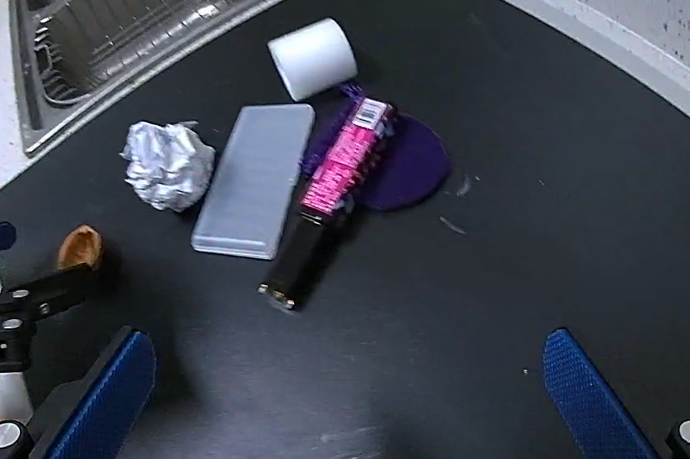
Operator: How wide should I open the fingers to get around the white paper roll at (313,57)? [mm] Use a full sentence.
Robot: The white paper roll at (313,57) is approximately 48 millimetres in width.
Operator: What's the distance from my viewpoint to the white paper roll at (313,57)? [mm] Use a full sentence.
Robot: From where the picture was taken, the white paper roll at (313,57) is about 287 millimetres away.
